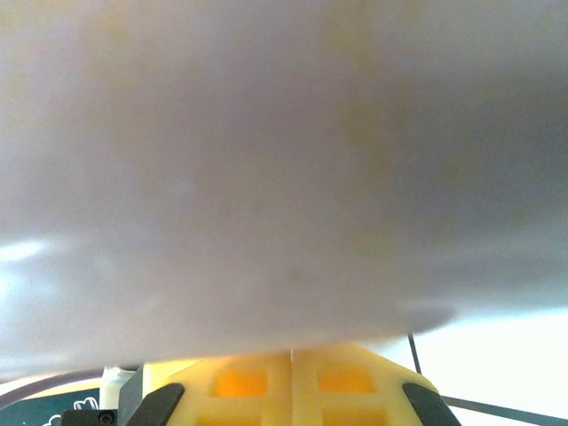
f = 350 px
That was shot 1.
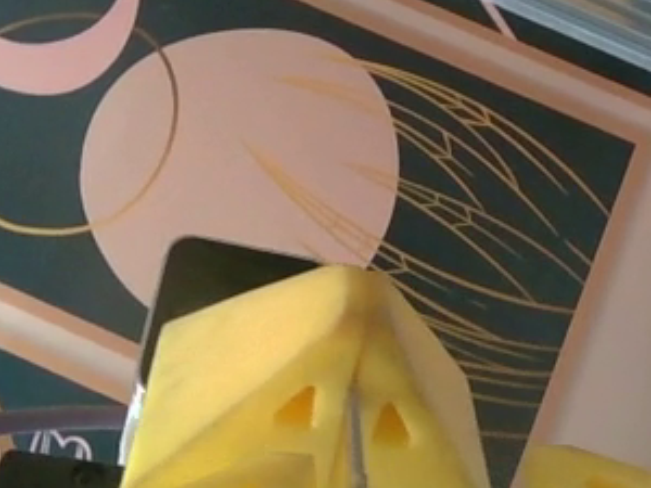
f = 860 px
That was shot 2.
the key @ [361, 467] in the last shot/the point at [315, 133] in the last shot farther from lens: point at [315, 133] in the last shot
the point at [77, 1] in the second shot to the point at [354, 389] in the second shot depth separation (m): 0.606
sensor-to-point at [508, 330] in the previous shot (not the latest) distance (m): 0.122
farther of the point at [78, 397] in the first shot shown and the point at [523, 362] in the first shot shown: point at [78, 397] in the first shot shown
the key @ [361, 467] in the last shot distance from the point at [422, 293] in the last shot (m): 0.566
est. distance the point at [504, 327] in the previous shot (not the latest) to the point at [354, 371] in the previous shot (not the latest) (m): 0.086
